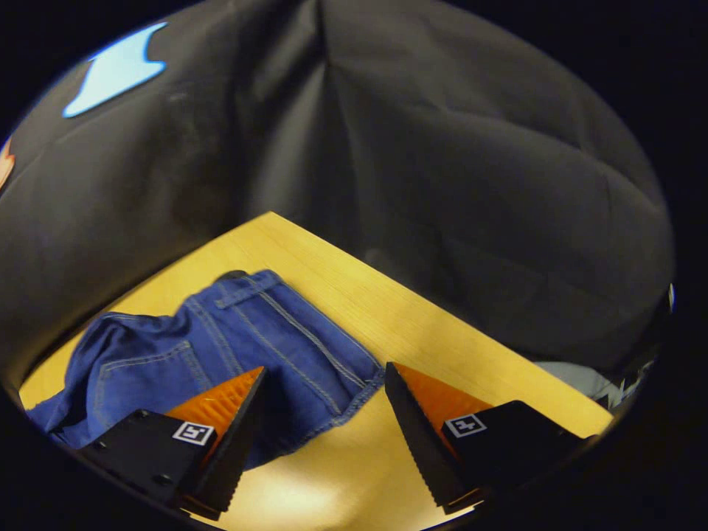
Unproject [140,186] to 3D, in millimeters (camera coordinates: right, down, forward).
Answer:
(-365, -164, 259)

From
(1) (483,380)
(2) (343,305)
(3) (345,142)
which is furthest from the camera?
(3) (345,142)

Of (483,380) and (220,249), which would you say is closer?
(483,380)

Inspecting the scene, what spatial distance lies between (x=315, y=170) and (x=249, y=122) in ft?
0.721

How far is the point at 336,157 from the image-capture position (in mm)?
513

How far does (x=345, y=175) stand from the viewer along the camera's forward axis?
1.736 ft

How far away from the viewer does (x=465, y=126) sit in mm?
310

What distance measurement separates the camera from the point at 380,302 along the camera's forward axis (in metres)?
0.312

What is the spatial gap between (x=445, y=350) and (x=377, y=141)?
456 millimetres

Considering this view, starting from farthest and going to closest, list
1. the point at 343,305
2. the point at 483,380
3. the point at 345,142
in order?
the point at 345,142 > the point at 343,305 > the point at 483,380

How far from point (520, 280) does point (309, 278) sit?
39.7 centimetres

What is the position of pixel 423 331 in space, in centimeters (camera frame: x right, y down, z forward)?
(8.8, 9.1, 27.3)

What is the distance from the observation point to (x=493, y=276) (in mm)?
411

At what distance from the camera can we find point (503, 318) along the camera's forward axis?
0.425m

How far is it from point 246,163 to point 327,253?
31.8 centimetres

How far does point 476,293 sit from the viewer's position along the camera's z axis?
0.447 metres

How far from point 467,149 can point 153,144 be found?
0.548 meters

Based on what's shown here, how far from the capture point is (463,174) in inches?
14.39

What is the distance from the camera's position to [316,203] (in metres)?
0.592

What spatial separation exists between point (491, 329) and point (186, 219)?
0.719 metres

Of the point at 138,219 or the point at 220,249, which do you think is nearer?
the point at 138,219

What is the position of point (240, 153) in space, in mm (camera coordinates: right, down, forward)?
(-241, -284, 418)

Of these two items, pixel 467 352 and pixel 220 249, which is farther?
pixel 220 249
